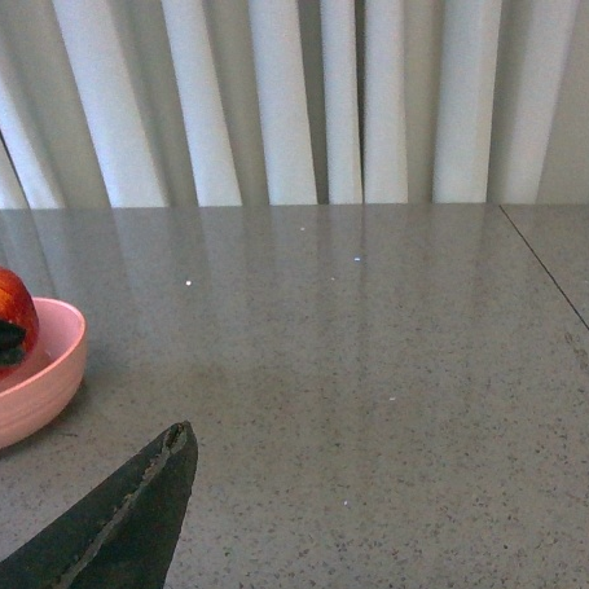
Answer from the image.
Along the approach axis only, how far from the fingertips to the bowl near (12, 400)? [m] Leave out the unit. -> 0.151
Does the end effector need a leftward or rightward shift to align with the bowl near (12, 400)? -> left
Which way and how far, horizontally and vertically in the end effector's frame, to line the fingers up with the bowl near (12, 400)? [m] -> 0.199 left, then 0.117 down
